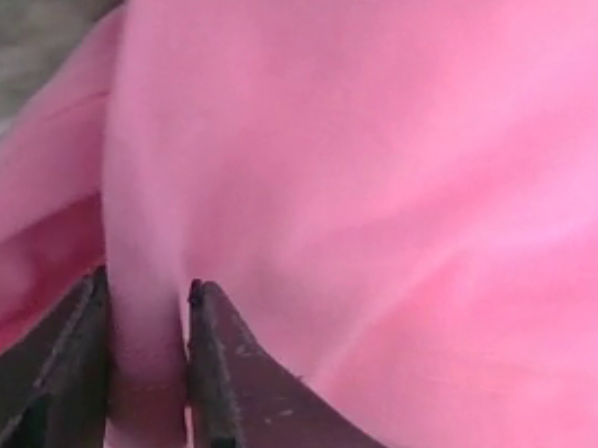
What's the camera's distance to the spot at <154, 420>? Close to 0.152 m.
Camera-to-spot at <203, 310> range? 0.125 m.
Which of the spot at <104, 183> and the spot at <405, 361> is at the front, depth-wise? The spot at <104, 183> sits closer.
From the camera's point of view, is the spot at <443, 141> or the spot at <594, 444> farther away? The spot at <594, 444> is the farther one.
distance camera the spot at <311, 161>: I'd say 0.184 m.
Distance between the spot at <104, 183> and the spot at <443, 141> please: About 0.076 m, straight-line.
